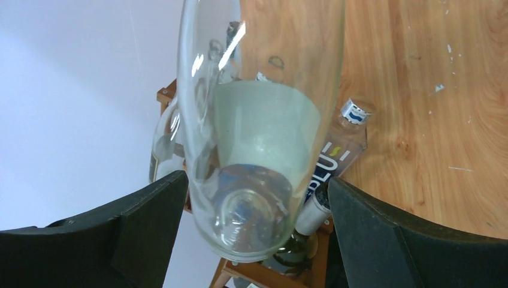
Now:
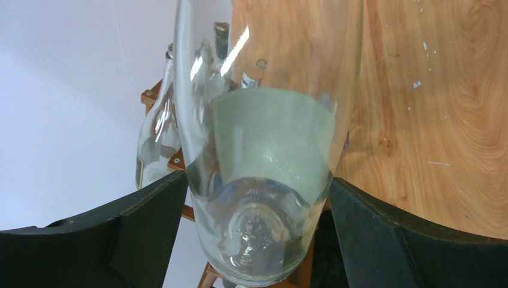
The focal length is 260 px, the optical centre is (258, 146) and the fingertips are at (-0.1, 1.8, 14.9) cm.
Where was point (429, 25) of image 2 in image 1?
[454, 27]
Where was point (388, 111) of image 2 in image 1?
[407, 114]
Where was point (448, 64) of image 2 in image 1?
[474, 68]
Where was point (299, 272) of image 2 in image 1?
[313, 273]
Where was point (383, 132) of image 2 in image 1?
[402, 136]
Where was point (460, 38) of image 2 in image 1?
[487, 41]
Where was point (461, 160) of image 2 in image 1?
[484, 166]
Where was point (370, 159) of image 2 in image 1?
[387, 162]
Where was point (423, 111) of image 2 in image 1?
[445, 115]
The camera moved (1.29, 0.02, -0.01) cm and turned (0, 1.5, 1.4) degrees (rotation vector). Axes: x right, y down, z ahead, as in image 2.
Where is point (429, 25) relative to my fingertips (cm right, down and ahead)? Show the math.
Same point in image 1: (454, 27)
Lens distortion: small
With the camera's turn undone = (454, 27) rotated by (0, -1.5, -1.4) degrees = (441, 25)
Parallax in x = 441 - 429 = 12 px
Pixels from centre = 441 - 258 = 183 px
Depth = (focal length × move right - pixels from centre × move ahead) / parallax = (260 × 1.29 - 183 × (-0.01)) / 12 = (335.4 - (-1.83)) / 12 = 337.23 / 12 = 28.1 cm
Right of the camera ≈ 18.8 cm
Down from the camera ≈ -13.3 cm
Offset = (right, down, depth) - fingertips = (18.8, -13.3, 28.1) - (-0.1, 1.8, 14.9) = (18.9, -15.1, 13.2) cm
Would the fingertips close on that exact spot? no
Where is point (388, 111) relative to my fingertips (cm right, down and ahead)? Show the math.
Same point in image 1: (407, 114)
Lens distortion: small
With the camera's turn undone = (407, 114) rotated by (0, -1.5, -1.4) degrees = (397, 111)
Parallax in x = 397 - 388 = 9 px, too small to triangulate
Estimated depth ≈ 33.1 cm
Right of the camera ≈ 16.7 cm
Down from the camera ≈ -4.5 cm
Offset = (right, down, depth) - fingertips = (16.7, -4.5, 33.1) - (-0.1, 1.8, 14.9) = (16.8, -6.3, 18.2) cm
Would the fingertips close on that exact spot? no
